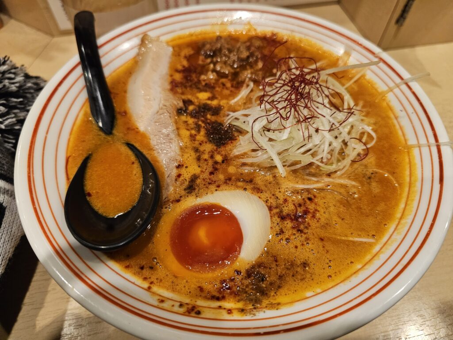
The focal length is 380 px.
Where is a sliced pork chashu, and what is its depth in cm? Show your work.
Position in the image: (155, 104)
Edges: (146, 34), (166, 196)
Span in pixels = √((166 − 146)² + (196 − 34)²) = 163 px
Actual span ≈ 9.4 cm
Distance from the camera = focal length × actual span / span in pixels = 380 × 9.4 / 163 = 21.9 cm
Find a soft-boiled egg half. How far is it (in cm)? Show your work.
Position in the image: (213, 232)
Edges: (156, 247), (269, 215)
Span in pixels = √((269 − 156)² + (247 − 215)²) = 117 px
Actual span ≈ 5.5 cm
Distance from the camera = focal length × actual span / span in pixels = 380 × 5.5 / 117 = 17.9 cm
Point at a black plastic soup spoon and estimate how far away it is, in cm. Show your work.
Position in the image: (75, 194)
Edges: (88, 13), (115, 248)
Span in pixels = √((115 − 88)² + (248 − 13)²) = 237 px
Actual span ≈ 11.0 cm
Distance from the camera = focal length × actual span / span in pixels = 380 × 11.0 / 237 = 17.6 cm
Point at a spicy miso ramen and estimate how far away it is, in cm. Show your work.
Position in the image: (246, 167)
Edges: (69, 142), (406, 191)
Span in pixels = √((406 − 69)² + (191 − 142)²) = 341 px
Actual span ≈ 17.9 cm
Distance from the camera = focal length × actual span / span in pixels = 380 × 17.9 / 341 = 19.9 cm
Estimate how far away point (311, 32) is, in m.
0.25
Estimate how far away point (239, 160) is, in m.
0.20
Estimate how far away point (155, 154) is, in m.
0.20
